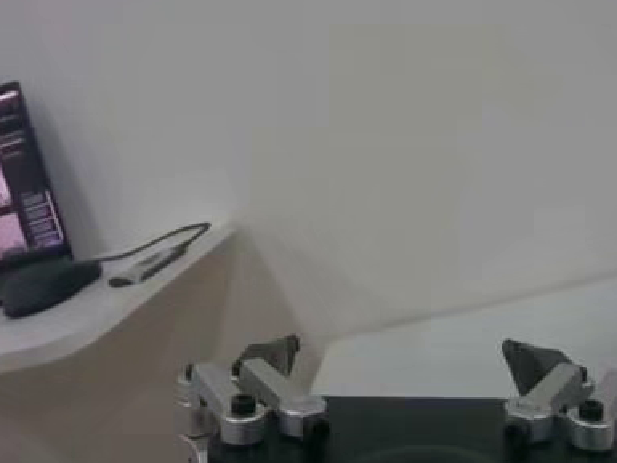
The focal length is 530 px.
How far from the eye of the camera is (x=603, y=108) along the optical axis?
23.35 inches

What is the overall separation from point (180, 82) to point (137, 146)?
0.111 meters

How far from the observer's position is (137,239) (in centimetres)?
80.1

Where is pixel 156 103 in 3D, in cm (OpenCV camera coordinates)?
(-20.2, -17.3, 74.4)

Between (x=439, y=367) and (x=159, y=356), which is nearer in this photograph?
(x=439, y=367)

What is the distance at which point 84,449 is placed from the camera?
0.933 meters

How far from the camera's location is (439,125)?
0.651m

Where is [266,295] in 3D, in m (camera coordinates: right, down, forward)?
(-0.057, 0.091, 0.774)

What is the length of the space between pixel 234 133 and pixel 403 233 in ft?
0.857

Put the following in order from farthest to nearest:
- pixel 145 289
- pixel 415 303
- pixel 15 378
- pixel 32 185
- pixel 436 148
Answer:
pixel 15 378, pixel 32 185, pixel 415 303, pixel 436 148, pixel 145 289

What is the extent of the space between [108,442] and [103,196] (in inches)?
16.32

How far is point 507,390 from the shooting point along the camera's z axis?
492mm

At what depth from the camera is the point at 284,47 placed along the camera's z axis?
680mm

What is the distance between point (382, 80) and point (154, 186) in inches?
13.83

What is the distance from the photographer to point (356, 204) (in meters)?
0.704

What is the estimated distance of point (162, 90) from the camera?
29.02 inches

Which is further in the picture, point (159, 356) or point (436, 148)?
point (159, 356)

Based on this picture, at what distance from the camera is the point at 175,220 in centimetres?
77.9

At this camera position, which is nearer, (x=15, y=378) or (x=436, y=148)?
(x=436, y=148)

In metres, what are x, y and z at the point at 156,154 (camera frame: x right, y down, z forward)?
(-0.207, -0.106, 0.762)

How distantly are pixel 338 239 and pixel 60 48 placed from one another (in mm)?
459

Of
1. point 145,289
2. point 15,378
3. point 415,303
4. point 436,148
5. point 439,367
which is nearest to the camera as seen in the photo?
point 145,289

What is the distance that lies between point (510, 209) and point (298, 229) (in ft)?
0.932
